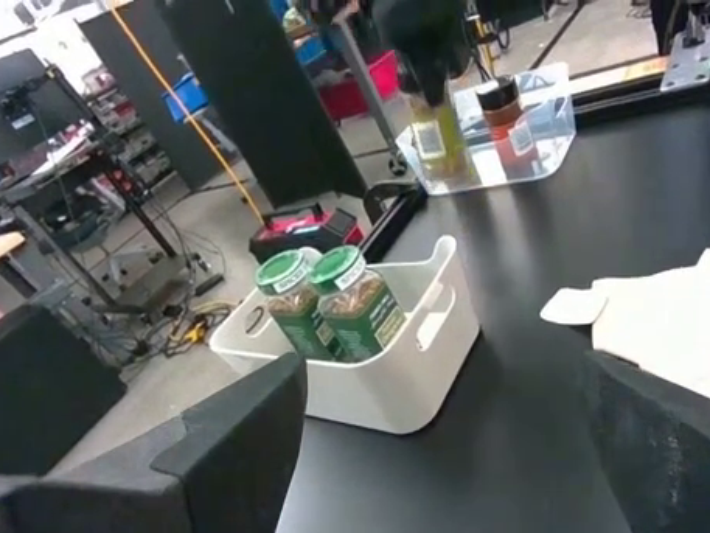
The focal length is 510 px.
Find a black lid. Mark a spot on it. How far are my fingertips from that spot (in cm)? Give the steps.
Where the fingertips would meet: pixel (445, 372), depth: about 11.0 cm
Black lid: pixel (499, 90), depth: about 54.4 cm
Ahead = object depth - fingertip depth = 54.4 - 11.0 = 43.4 cm
Right of the fingertips: about 9.9 cm
Down from the fingertips: about -22.9 cm
Distance = sqrt(ahead^2 + right^2 + down^2) = sqrt(43.4^2 + 9.9^2 + (-22.9)^2) = 50.1 cm
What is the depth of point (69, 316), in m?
2.550
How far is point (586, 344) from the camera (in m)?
0.354
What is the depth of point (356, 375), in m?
0.317
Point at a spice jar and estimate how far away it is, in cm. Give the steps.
Pixel: (361, 311)
Edge pixels: (325, 320), (384, 283)
Span in the image = sqrt((384 - 325)^2 + (320 - 283)^2) = 70 px
Real span: about 5.2 cm
Depth = focal length * real span / span in the image = 510 * 5.2 / 70 = 37.9 cm
